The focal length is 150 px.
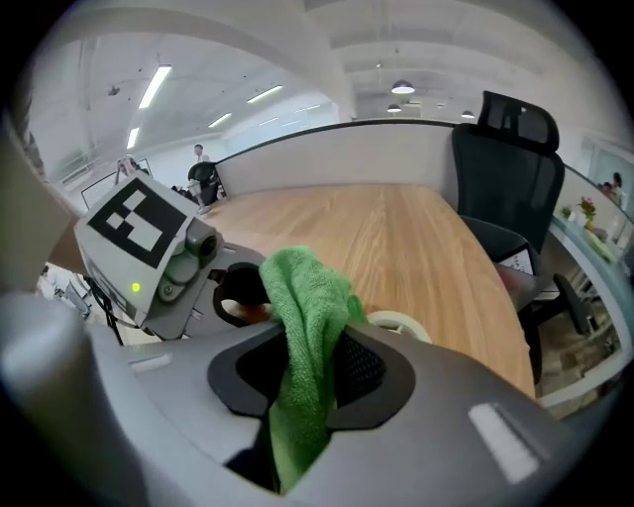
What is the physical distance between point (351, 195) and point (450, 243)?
1.144ft

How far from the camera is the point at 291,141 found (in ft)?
1.945

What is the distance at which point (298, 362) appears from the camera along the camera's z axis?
7.7cm

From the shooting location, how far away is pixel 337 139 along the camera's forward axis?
0.531 m

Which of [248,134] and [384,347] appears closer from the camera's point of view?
[384,347]

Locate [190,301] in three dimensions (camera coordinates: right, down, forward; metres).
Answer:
(-0.108, 0.046, 0.101)

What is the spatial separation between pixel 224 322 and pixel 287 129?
5902 mm

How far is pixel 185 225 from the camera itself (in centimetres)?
10.4

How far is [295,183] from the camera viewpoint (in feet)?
2.339

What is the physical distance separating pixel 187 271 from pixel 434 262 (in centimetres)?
31.3

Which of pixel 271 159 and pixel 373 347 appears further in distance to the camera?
pixel 271 159

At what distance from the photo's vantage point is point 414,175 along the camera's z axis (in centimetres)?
51.0

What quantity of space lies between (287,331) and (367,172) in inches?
25.77

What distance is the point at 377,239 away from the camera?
0.277m

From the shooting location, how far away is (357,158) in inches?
21.79

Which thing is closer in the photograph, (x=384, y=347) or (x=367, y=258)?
(x=384, y=347)

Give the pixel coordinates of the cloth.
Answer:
(309, 298)

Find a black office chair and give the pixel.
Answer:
(505,157)

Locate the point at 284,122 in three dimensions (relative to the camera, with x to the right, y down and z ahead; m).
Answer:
(-1.088, -4.265, 4.099)
